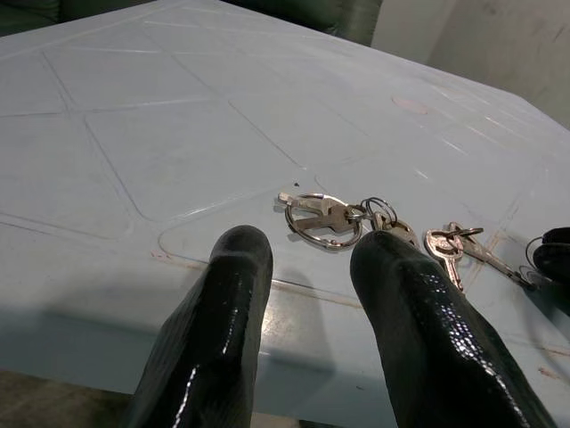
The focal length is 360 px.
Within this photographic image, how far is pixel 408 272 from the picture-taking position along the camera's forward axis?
0.076 m

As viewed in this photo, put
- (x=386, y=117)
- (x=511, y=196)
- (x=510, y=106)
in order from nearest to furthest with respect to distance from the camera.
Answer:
1. (x=511, y=196)
2. (x=386, y=117)
3. (x=510, y=106)

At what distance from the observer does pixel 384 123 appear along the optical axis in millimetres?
366

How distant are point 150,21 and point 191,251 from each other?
1.311 feet

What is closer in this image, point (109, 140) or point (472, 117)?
point (109, 140)

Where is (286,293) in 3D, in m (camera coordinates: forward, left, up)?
(0.143, 0.003, -0.032)

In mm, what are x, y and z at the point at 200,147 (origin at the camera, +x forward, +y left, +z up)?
(218, 55, 39)

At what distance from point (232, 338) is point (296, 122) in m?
0.254

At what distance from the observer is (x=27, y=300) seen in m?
0.115

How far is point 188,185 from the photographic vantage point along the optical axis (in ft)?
0.602

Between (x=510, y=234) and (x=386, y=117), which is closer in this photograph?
(x=510, y=234)

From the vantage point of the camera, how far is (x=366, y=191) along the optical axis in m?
0.231

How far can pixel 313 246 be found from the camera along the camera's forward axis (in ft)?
0.566

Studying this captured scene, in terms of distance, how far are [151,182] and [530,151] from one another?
1.523 ft

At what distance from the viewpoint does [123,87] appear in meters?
0.256

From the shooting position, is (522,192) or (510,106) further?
(510,106)

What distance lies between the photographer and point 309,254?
0.547ft

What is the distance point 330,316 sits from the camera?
0.140 meters

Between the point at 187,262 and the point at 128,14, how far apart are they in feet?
1.377

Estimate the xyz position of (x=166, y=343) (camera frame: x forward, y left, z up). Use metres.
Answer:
(0.063, 0.022, -0.023)

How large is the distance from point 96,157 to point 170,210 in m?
0.053

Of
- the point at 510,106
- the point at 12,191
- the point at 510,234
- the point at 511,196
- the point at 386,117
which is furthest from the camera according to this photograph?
the point at 510,106

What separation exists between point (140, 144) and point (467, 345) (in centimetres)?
19.1
